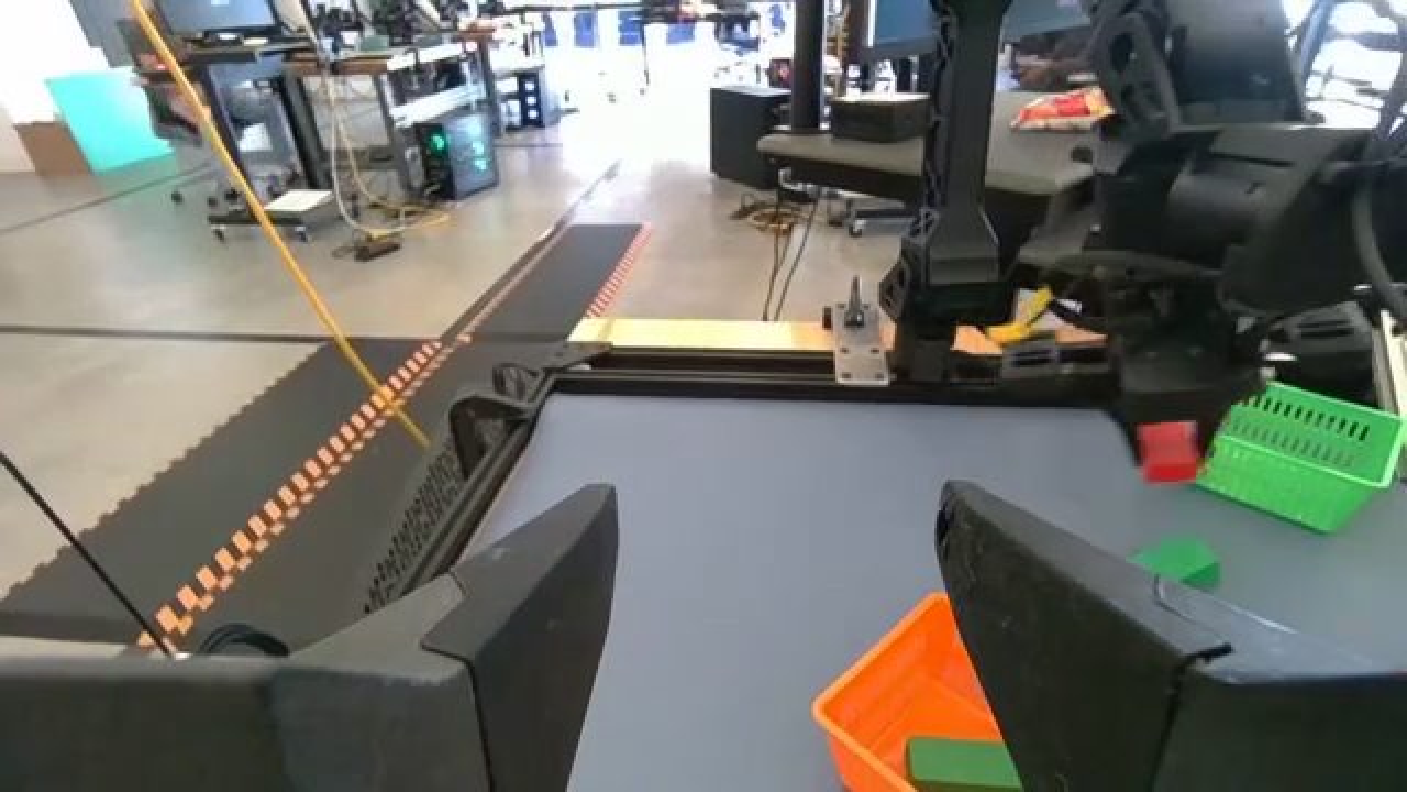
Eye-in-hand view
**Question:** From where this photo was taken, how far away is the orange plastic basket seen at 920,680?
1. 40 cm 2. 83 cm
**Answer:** 1

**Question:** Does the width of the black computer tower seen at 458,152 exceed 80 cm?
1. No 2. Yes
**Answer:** 1

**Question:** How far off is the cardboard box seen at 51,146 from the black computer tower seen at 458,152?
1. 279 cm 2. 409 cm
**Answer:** 1

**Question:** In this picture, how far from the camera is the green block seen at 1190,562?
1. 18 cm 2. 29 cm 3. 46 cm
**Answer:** 3

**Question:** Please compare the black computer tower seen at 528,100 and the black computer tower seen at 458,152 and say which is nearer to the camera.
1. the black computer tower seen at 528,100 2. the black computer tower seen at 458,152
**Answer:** 2

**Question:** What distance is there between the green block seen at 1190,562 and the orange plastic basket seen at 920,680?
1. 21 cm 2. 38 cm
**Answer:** 1

